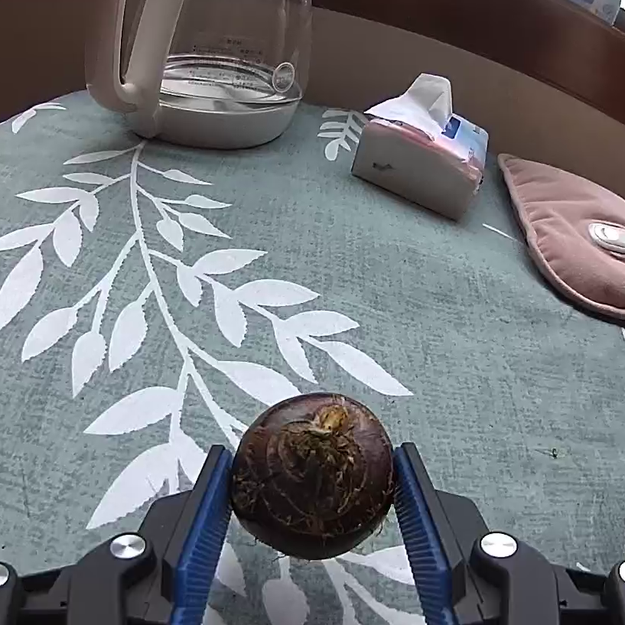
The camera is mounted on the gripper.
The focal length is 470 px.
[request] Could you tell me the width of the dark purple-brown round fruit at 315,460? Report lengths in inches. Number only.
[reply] 1.5
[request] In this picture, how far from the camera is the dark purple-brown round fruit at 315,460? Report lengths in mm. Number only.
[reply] 106
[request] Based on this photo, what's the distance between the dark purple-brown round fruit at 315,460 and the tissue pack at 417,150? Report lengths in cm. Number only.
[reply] 27.3
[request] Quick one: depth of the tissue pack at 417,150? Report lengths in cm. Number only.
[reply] 31.3
